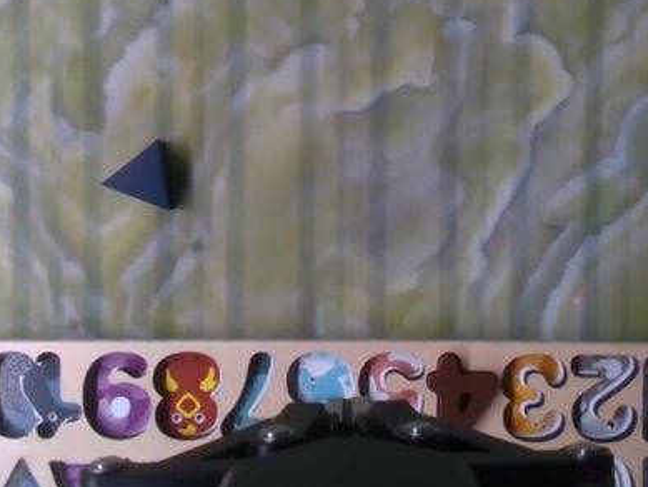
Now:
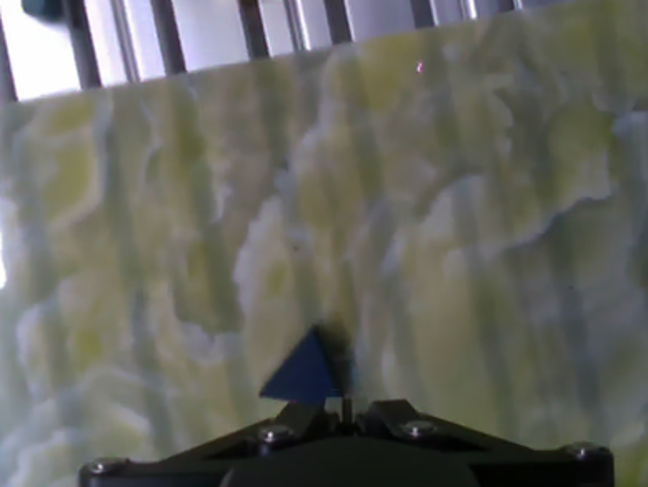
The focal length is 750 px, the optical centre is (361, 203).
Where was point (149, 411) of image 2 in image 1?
[13, 183]
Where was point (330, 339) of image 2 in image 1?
[173, 156]
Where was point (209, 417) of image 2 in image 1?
[61, 200]
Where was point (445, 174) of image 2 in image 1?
[299, 39]
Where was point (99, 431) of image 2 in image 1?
out of view
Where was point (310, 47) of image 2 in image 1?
out of view
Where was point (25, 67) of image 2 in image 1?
out of view
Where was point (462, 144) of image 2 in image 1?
[317, 16]
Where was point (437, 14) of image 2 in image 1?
out of view
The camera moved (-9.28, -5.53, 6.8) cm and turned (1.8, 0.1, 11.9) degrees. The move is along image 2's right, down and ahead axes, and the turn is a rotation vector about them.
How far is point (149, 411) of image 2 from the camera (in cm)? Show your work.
Match in image 1: (13, 183)
Lens distortion: small
Corrected for the turn = (13, 183) rotated by (-1.8, -0.1, -11.9) degrees = (17, 279)
Parallax in x = 17 - 149 = -132 px
Pixels from centre = 17 - 361 = -344 px
Depth = (focal length * move right - pixels from centre * move ahead) / parallax = (750 * (-9.28) - (-344) * 6.8) / (-132) = (-6960 - (-2339.2)) / (-132) = -4620.8 / (-132) = 35.0 cm
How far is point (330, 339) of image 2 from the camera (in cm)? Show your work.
Match in image 1: (173, 156)
Lens distortion: small
Corrected for the turn = (173, 156) rotated by (-1.8, -0.1, -11.9) degrees = (169, 219)
Parallax in x = 169 - 330 = -161 px
Pixels from centre = 169 - 361 = -192 px
Depth = (focal length * move right - pixels from centre * move ahead) / parallax = (750 * (-9.28) - (-192) * 6.8) / (-161) = (-6960 - (-1305.6)) / (-161) = -5654.4 / (-161) = 35.1 cm
